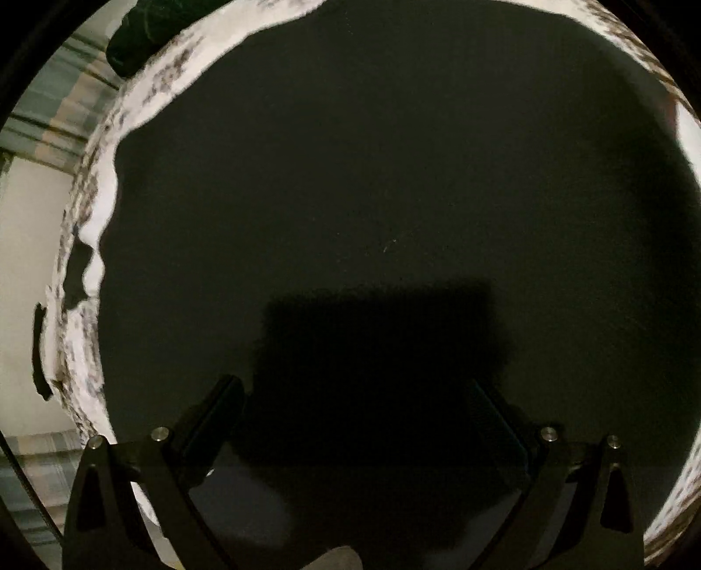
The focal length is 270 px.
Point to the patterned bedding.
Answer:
(92, 211)

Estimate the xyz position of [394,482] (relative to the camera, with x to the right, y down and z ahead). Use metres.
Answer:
(0.020, 0.090, 0.107)

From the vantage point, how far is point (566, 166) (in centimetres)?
9.0

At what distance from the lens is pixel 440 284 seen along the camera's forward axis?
0.110 meters

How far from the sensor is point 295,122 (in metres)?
0.143

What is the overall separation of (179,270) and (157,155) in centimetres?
16.7

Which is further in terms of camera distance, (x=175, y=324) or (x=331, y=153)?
(x=175, y=324)

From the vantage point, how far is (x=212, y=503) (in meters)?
0.138

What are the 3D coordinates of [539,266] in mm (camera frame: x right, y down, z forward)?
(81, -13, 95)

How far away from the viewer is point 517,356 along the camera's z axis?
96mm

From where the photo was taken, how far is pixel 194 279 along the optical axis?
0.160 m

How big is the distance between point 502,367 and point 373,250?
0.077 metres

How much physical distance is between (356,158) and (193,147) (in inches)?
6.45

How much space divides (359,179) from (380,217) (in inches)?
0.96

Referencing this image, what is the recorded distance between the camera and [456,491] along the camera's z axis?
3.80 inches

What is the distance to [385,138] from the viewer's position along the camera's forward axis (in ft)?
0.400

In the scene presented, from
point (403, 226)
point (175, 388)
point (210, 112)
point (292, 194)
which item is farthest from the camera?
point (210, 112)

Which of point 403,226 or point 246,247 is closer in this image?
point 403,226
